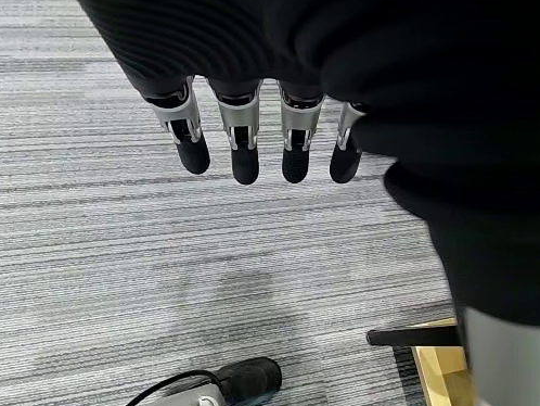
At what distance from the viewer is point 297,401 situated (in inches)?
21.39

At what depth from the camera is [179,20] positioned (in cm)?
7.6

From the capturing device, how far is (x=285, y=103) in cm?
15.6

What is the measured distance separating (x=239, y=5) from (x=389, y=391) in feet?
2.17

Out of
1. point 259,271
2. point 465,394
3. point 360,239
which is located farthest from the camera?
point 360,239

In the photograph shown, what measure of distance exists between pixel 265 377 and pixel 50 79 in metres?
0.71

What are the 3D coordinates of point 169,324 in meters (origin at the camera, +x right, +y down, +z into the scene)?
(-0.172, 0.207, 0.560)

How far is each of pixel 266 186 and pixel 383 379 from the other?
1.386ft

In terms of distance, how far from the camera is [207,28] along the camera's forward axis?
7.8 centimetres

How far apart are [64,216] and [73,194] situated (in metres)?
0.04

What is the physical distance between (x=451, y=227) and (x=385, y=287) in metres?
0.64

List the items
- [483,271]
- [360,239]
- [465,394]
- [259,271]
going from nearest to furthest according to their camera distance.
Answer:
1. [483,271]
2. [465,394]
3. [259,271]
4. [360,239]

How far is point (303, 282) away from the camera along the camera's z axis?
0.63 m

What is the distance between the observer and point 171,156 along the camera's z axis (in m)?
0.69

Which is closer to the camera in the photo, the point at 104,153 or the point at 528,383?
the point at 528,383

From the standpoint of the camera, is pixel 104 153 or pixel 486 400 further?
pixel 104 153

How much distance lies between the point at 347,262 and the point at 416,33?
63.6 cm

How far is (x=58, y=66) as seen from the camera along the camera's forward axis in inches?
28.54

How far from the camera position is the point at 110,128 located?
688 mm

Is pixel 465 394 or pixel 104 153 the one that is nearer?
pixel 465 394

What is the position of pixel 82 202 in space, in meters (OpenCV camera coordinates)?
(-0.341, 0.000, 0.620)

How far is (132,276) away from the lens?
22.88 inches

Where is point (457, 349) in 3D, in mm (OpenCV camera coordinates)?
(283, 221, 498)
